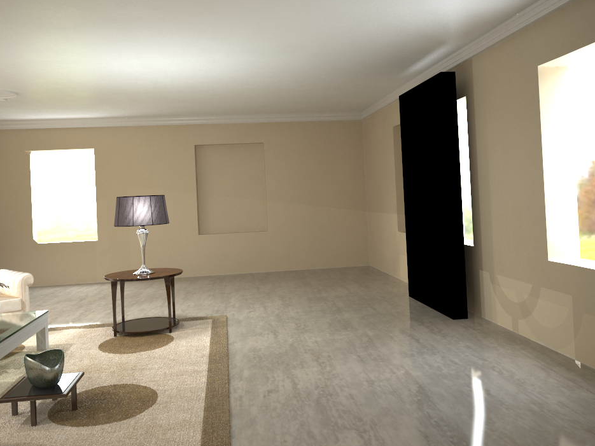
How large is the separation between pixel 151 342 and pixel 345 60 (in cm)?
300

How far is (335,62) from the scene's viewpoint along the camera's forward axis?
5228 millimetres

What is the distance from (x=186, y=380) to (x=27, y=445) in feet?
3.42

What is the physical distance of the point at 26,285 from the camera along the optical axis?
5026 mm

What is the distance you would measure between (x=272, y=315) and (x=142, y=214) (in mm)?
1587

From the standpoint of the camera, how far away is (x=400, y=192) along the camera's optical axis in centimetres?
718

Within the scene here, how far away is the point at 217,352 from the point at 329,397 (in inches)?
48.3

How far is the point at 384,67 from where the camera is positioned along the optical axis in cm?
555

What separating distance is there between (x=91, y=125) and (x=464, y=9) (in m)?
5.92

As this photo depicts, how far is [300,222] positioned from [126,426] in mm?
5803

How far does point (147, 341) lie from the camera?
457 cm

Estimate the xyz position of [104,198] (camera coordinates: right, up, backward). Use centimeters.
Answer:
(-281, 36, -815)

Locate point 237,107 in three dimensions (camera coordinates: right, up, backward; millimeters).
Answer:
(-831, 1582, -7646)

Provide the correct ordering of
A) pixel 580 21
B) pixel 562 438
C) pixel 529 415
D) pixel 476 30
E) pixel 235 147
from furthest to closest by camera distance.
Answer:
pixel 235 147
pixel 476 30
pixel 580 21
pixel 529 415
pixel 562 438

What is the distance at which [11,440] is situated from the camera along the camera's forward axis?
278cm

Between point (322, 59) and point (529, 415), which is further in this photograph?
point (322, 59)

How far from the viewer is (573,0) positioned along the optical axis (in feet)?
11.1

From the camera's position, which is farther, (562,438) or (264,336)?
(264,336)

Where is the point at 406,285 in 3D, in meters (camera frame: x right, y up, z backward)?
(1.29, -0.74, -6.73)

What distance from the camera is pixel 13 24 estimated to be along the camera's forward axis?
145 inches

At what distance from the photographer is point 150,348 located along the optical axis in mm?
4397

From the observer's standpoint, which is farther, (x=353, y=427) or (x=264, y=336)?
(x=264, y=336)

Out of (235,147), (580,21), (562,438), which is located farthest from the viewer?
(235,147)
